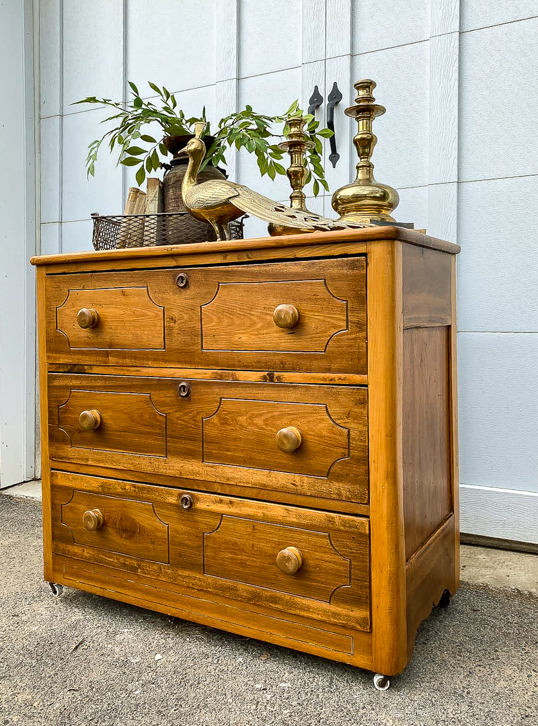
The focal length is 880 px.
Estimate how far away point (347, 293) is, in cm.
179.2
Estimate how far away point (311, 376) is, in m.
1.84
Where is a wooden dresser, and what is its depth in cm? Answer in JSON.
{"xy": [257, 434], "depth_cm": 191.4}
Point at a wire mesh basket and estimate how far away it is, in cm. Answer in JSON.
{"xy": [149, 229], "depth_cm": 219.1}
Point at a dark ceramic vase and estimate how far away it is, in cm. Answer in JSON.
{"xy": [174, 196], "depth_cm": 221.4}
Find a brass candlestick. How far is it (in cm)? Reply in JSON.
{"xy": [365, 185], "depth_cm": 209.3}
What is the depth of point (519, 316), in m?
2.48
